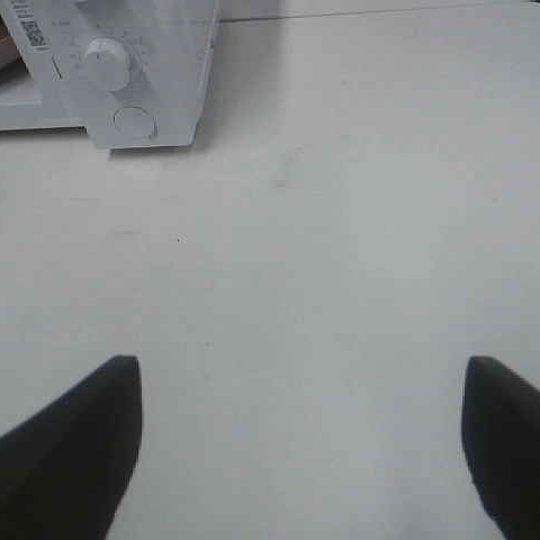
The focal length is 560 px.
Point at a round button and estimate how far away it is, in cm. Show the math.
Position in the image: (107, 62)
Edges: (106, 38), (106, 90)
Apparent span = 90 − 38 = 52 px
Real span ≈ 4.0 cm
Depth = focal length × real span ÷ apparent span = 560 × 4.0 ÷ 52 = 43.1 cm
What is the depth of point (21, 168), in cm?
53.7
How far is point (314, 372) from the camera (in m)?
0.38
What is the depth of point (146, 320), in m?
0.42
